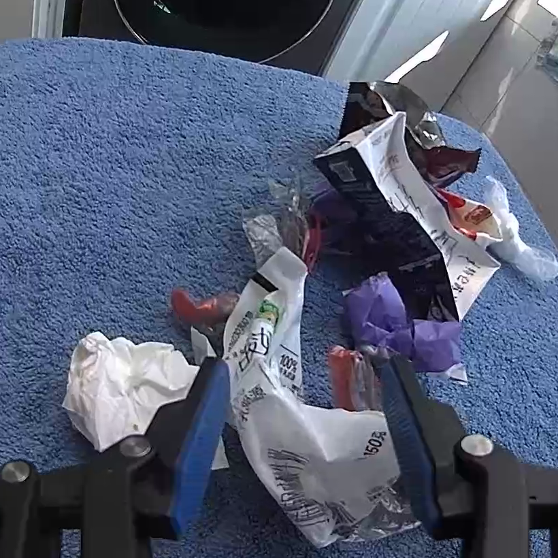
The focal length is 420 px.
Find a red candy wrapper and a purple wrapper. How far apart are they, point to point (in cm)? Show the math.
Red candy wrapper: pixel (203, 304), depth ≈ 19.2 cm
Purple wrapper: pixel (398, 322), depth ≈ 21.7 cm
Difference across the image ≈ 9.8 cm
Depth difference = 21.7 - 19.2 = 2.5 cm
Total distance = √(difference across the image² + depth difference²) = √(9.8² + 2.5²) = 10.1 cm
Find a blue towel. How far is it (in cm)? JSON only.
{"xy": [39, 207], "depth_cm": 20.8}
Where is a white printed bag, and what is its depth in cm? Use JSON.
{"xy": [312, 444], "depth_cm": 12.5}
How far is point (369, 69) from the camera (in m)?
1.037
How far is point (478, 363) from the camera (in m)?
0.261
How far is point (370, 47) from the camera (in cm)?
97.8
